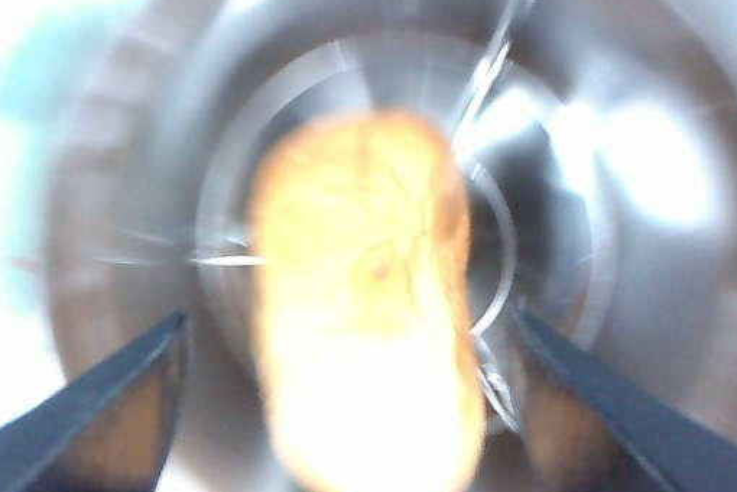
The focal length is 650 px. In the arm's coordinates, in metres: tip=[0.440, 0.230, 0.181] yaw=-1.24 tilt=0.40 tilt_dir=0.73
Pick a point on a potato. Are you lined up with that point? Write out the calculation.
Potato: pixel (367, 310)
Where the gripper would land: (359, 321)
Offset right in the image ≈ 0.002 m
Offset up in the image ≈ 0.003 m
Image right, in the arm's axes = (cos(yaw), sin(yaw)) = (cos(-1.24), sin(-1.24)) = (0.325, -0.946)
Image up, in the arm's axes = (-sin(yaw), cos(yaw)) = (0.946, 0.325)
Move = offset right × image right + offset up × image up = 0.002 × (0.325, -0.946) + 0.003 × (0.946, 0.325) = (0.003, -0.001) m
New position = tip + move = (0.440, 0.230) + (0.003, -0.001) = (0.443, 0.229) m
Length of the move = √(0.003² + (-0.001)²) = 0.003 m
Lined up (within 0.02 m)? 0.003 < 0.02, so yes
